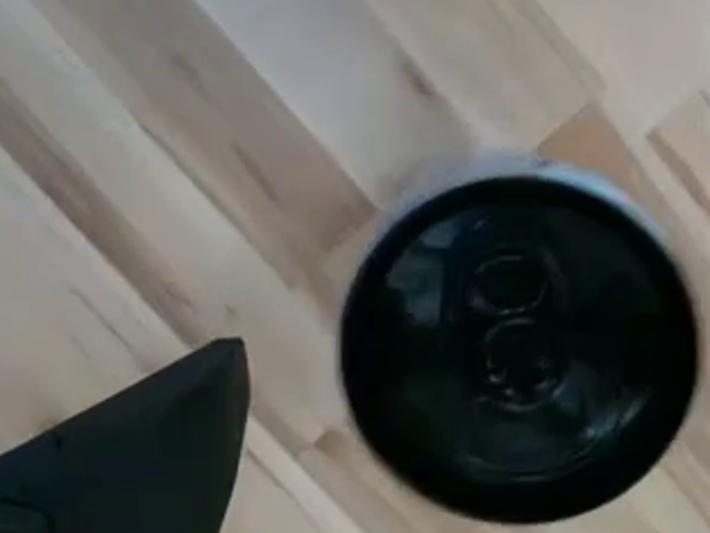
Operator: Where along the depth axis is the point at (250, 271), counting from the camera?
a) 50.3 centimeters b) 15.1 centimeters c) 27.6 centimeters d) 8.3 centimeters
Robot: c
Operator: How much extra depth does the point at (286, 112) have over the point at (171, 457)?
a) 18.4 centimeters b) 31.1 centimeters
Robot: a
Operator: Along the viewing direction, how far away is the point at (164, 491)?
a) 7.9 centimeters b) 4.2 centimeters c) 2.2 centimeters d) 14.9 centimeters
Robot: a
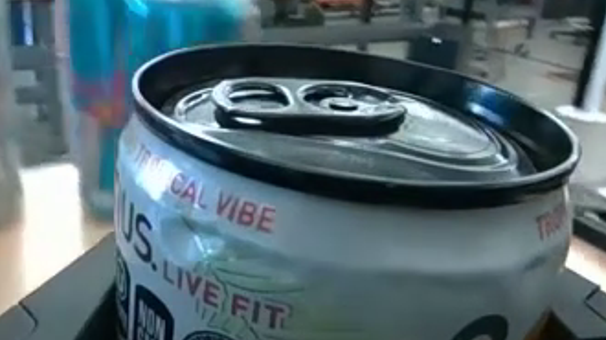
Operator: Where along the depth axis is the point at (338, 0), counting from the camera?
a) 670.1 centimeters b) 241.4 centimeters c) 402.2 centimeters
Robot: c
Operator: Along the viewing direction, how far away is the point at (107, 107)?
a) 29.6 centimeters b) 20.0 centimeters
Robot: a
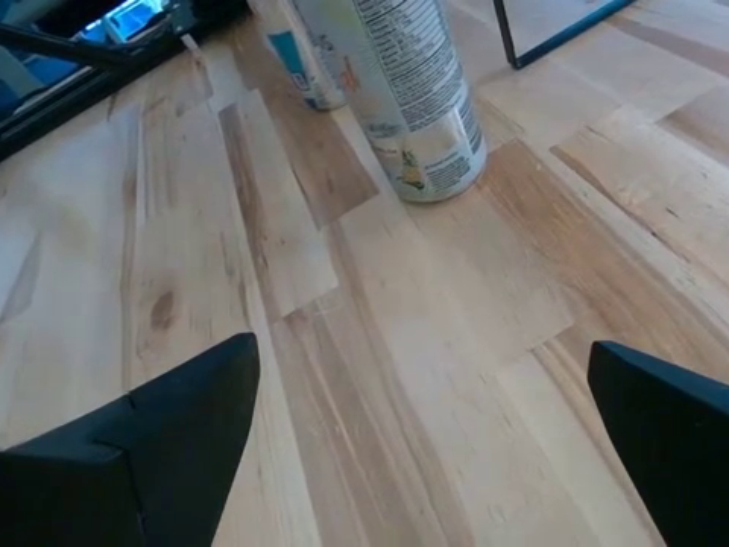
Operator: Where along the depth axis is the point at (20, 362), counting from the camera?
a) 74.6 centimeters b) 161.7 centimeters c) 15.9 centimeters d) 34.4 centimeters
Robot: d
Operator: Along the viewing direction, how far away is the point at (476, 297)?
a) 44.4 centimeters b) 22.0 centimeters c) 89.6 centimeters d) 180.5 centimeters
Robot: b
